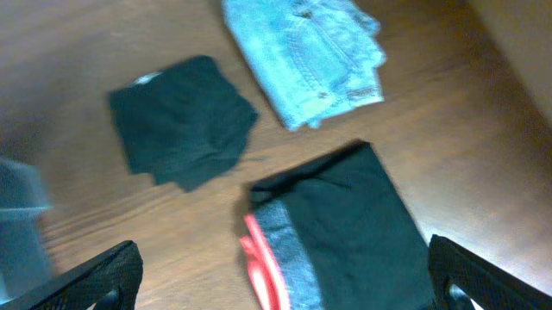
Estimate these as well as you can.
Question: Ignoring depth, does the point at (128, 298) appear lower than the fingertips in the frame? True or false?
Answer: True.

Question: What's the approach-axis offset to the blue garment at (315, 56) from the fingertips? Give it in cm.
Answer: 30.3cm ahead.

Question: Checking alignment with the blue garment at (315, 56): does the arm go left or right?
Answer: Looks like right.

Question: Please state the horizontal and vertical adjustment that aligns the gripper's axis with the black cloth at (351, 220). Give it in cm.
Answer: It's 9.2cm right and 14.0cm down.

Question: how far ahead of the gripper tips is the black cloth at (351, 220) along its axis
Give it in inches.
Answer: 7.9in or so.

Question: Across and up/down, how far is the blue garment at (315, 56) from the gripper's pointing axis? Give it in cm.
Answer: You'd move 5.1cm right and 3.7cm up.

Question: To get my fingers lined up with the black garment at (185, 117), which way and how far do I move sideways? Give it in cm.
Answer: Around 11.1cm left.

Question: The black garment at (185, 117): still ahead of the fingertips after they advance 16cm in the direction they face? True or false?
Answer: true

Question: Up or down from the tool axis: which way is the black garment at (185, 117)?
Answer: You'd move down.

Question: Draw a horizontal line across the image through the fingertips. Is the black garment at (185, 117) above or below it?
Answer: In the image, the black garment at (185, 117) is above the fingertips.

